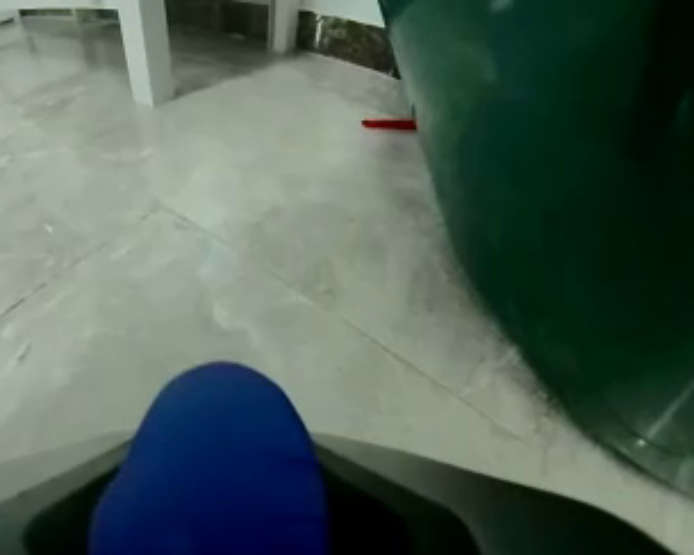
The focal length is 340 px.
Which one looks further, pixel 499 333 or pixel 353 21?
pixel 353 21

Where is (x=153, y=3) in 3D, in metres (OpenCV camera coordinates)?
(-0.244, -0.393, 0.347)

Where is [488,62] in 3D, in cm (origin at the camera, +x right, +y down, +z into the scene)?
(7.5, -10.3, 15.8)

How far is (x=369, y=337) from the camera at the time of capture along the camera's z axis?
0.276 m

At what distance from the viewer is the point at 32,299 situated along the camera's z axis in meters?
0.206

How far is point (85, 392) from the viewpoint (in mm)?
183

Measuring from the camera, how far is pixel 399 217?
0.380m

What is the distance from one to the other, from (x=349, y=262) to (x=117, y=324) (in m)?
0.206

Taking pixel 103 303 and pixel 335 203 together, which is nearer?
pixel 103 303

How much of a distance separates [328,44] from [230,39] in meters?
0.265

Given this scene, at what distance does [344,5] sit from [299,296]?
0.700m

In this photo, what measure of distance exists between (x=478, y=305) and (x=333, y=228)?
15.4cm

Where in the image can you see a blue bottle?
(212, 547)

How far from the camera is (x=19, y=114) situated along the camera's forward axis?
0.373 m

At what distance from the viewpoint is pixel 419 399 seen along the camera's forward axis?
254 mm

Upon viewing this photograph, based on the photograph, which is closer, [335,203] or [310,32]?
[335,203]

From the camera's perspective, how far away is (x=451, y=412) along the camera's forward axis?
253mm

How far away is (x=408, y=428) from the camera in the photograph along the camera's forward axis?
237mm
